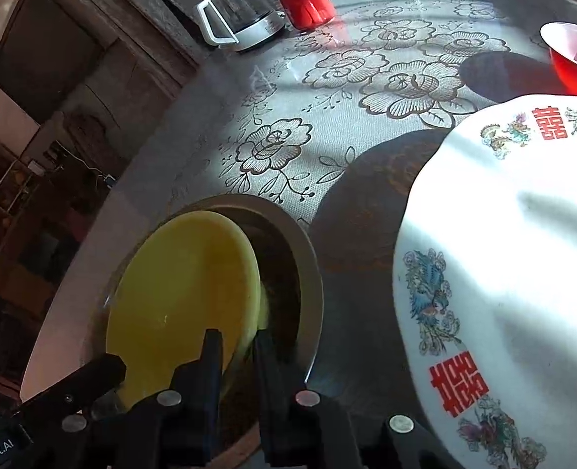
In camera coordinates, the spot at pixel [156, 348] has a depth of 17.3 cm.
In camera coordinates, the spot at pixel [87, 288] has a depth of 32.9 cm.
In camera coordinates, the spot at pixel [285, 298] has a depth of 14.1 cm.
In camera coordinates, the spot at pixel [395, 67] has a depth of 30.0 cm.
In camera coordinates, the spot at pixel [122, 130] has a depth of 155.9 cm.
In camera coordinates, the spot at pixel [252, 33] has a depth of 54.4 cm.
